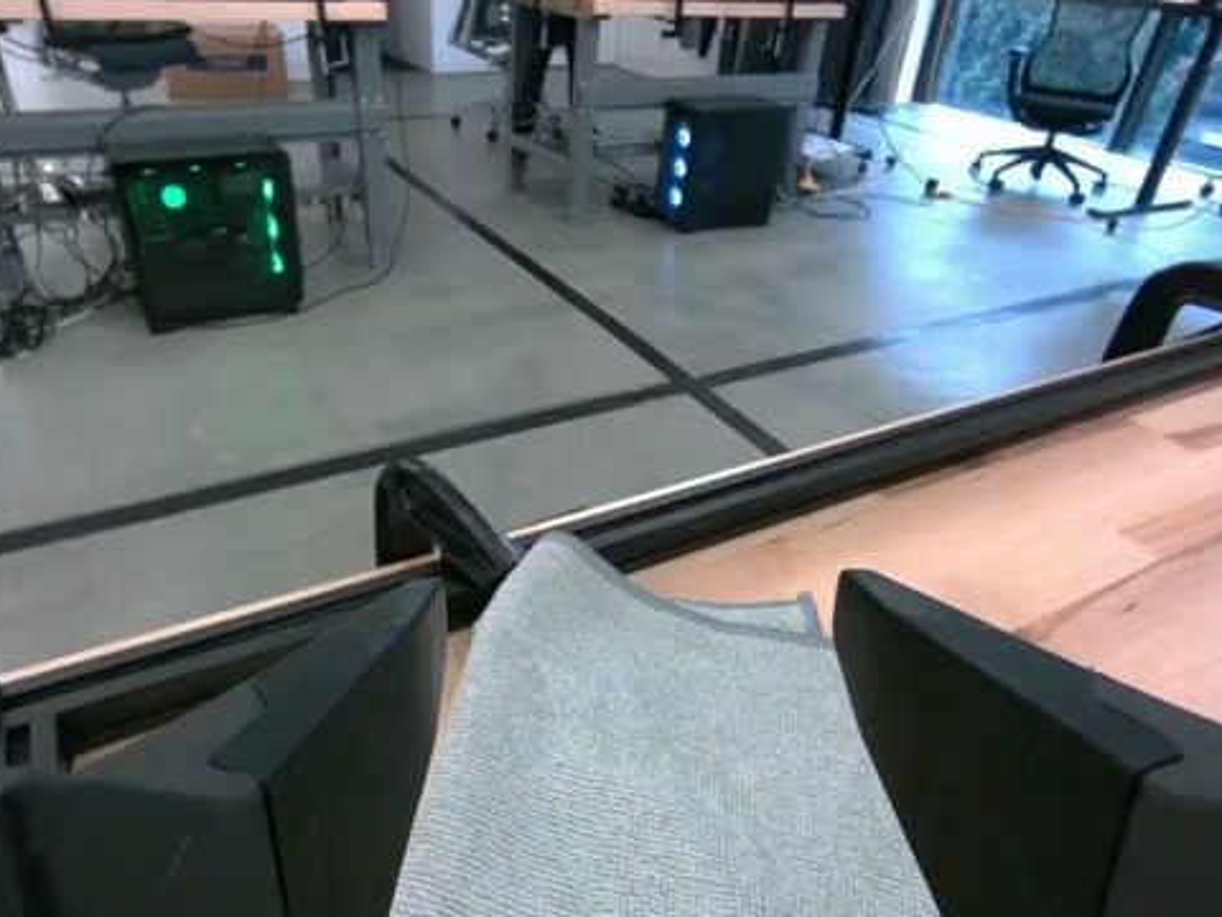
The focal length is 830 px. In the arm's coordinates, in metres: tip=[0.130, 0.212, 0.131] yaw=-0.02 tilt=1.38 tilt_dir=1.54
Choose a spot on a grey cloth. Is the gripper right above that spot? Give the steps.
Grey cloth: pixel (655, 742)
Spot straight below the gripper: below the image
Error right in the image ~ 0.027 m
Error up in the image ~ 0.089 m
Image right, in the arm's axes = (cos(yaw), sin(yaw)) = (cos(-0.02), sin(-0.02)) = (1.000, -0.020)
Image up, in the arm's axes = (-sin(yaw), cos(yaw)) = (0.020, 1.000)
Move = error right * image right + error up * image up = 0.027 * (1.000, -0.020) + 0.089 * (0.020, 1.000) = (0.029, 0.088) m
Target = tip + move = (0.130, 0.212) + (0.029, 0.088) = (0.159, 0.300) m
Length of the move = sqrt(0.029**2 + 0.088**2) = 0.093 m
Lined up (within 0.02 m)? 0.093 >= 0.02, so no
